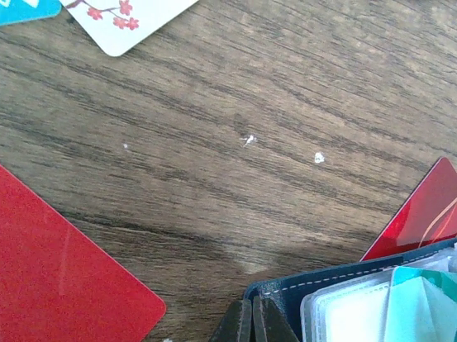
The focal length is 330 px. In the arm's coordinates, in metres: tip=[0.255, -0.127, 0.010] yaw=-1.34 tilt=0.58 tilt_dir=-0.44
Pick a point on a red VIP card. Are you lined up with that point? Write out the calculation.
Red VIP card: at (66, 314)
Where the gripper would land: (247, 315)
Gap right in the picture: about -0.049 m
Gap up in the picture: about 0.006 m
Picture right, in the arm's axes = (cos(yaw), sin(yaw)) = (cos(-1.34), sin(-1.34)) = (0.229, -0.973)
Picture up, in the arm's axes = (-sin(yaw), cos(yaw)) = (0.973, 0.229)
Move = gap right * picture right + gap up * picture up = -0.049 * (0.229, -0.973) + 0.006 * (0.973, 0.229) = (-0.005, 0.049) m
New position = tip + move = (0.255, -0.127) + (-0.005, 0.049) = (0.250, -0.078) m
Length of the move = sqrt((-0.005)^2 + 0.049^2) = 0.049 m
Lined up (within 0.02 m)? 0.049 >= 0.02, so no
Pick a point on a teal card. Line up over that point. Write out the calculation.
Teal card: at (5, 14)
Where the gripper would land: (247, 315)
Gap right in the picture: about -0.061 m
Gap up in the picture: about 0.079 m
Picture right, in the arm's axes = (cos(yaw), sin(yaw)) = (cos(-1.34), sin(-1.34)) = (0.229, -0.973)
Picture up, in the arm's axes = (-sin(yaw), cos(yaw)) = (0.973, 0.229)
Move = gap right * picture right + gap up * picture up = -0.061 * (0.229, -0.973) + 0.079 * (0.973, 0.229) = (0.063, 0.077) m
New position = tip + move = (0.255, -0.127) + (0.063, 0.077) = (0.318, -0.050) m
Length of the move = sqrt(0.063^2 + 0.077^2) = 0.099 m
Lined up before the move (within 0.02 m)? 0.099 >= 0.02, so no
